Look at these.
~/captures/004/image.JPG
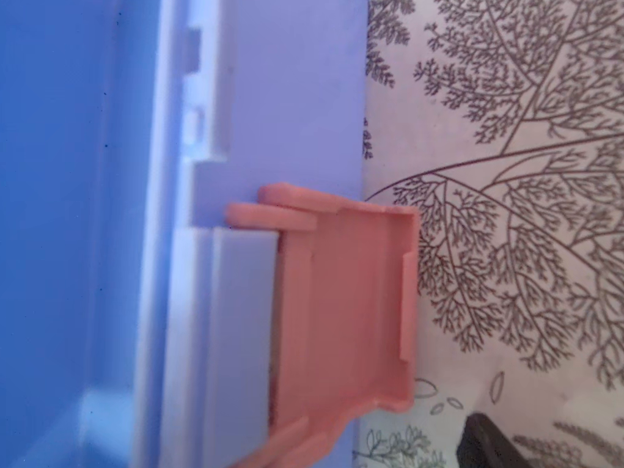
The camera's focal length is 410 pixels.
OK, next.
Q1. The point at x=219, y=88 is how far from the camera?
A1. 2.4 inches from the camera.

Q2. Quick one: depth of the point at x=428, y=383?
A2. About 4.4 inches.

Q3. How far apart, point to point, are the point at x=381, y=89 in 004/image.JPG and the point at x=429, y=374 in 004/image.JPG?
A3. Approximately 3.1 inches.

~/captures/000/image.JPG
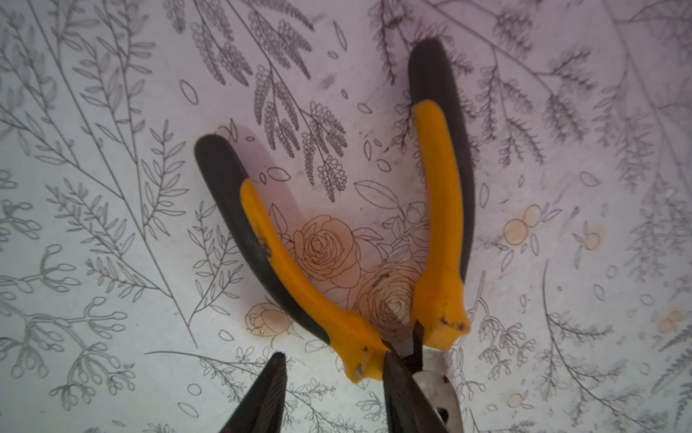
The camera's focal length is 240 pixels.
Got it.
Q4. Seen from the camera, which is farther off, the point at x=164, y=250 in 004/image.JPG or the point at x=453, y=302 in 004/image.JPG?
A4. It's the point at x=453, y=302 in 004/image.JPG.

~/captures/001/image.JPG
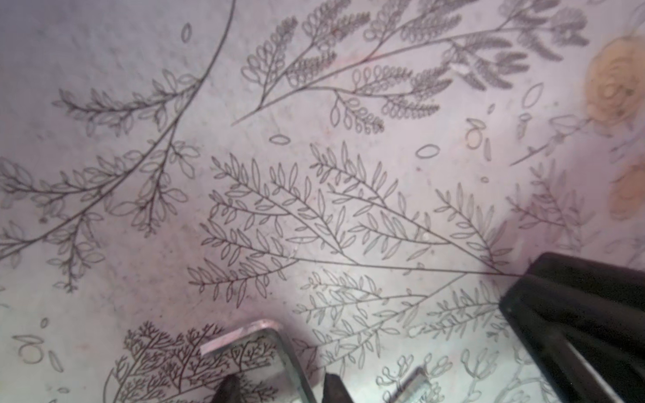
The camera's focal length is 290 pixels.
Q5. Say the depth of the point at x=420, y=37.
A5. I'd say 3.6 inches.

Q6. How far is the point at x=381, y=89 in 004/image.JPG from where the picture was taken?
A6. About 4.8 inches.

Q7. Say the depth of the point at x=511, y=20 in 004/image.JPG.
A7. It's 4.0 inches away.

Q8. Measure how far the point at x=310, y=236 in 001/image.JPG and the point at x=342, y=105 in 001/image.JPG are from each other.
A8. Looks like 1.5 inches.

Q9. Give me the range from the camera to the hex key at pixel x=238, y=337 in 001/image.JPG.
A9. Maybe 3.4 inches.

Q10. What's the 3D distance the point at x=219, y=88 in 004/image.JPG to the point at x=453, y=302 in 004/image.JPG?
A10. About 3.1 inches apart.

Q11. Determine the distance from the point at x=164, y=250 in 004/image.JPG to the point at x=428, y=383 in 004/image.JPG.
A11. It comes to 3.2 inches.

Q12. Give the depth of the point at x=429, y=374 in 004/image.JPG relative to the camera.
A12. It's 4.4 inches away.

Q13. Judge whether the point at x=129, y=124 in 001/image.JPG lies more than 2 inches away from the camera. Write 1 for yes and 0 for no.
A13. 1

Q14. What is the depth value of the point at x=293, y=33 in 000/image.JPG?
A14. The point at x=293, y=33 in 000/image.JPG sits about 3.3 inches away.

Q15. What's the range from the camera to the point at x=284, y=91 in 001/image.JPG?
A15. Maybe 3.2 inches.

